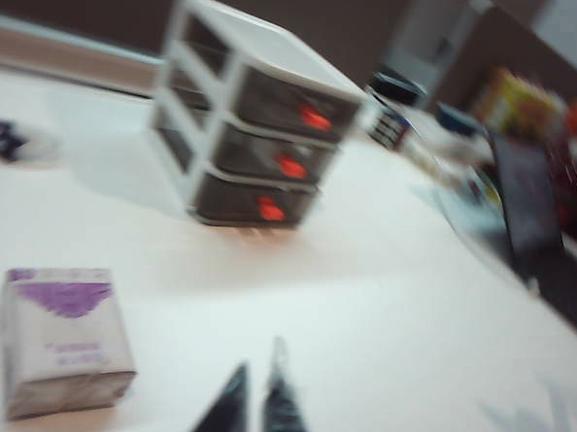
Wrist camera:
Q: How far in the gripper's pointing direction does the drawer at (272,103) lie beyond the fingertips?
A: Approx. 30 centimetres.
